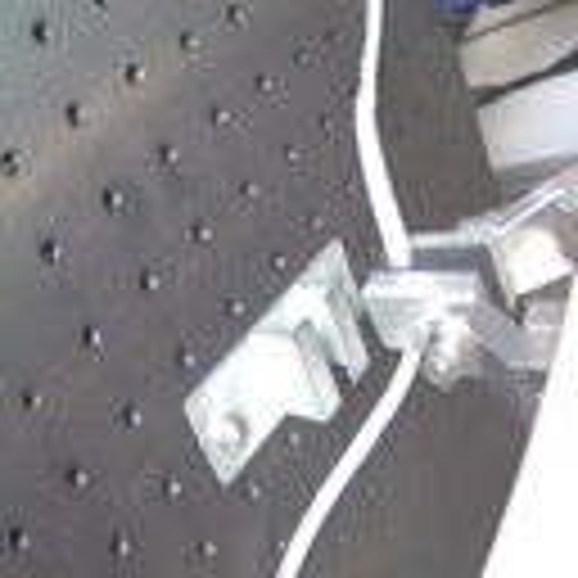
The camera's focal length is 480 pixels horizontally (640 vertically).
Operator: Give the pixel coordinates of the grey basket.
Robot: Not in view
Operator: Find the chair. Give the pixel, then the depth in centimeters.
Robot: Can't see any chair
Operator: From the camera, how far is the fixture (centimeters)? Number only.
Robot: 17.4
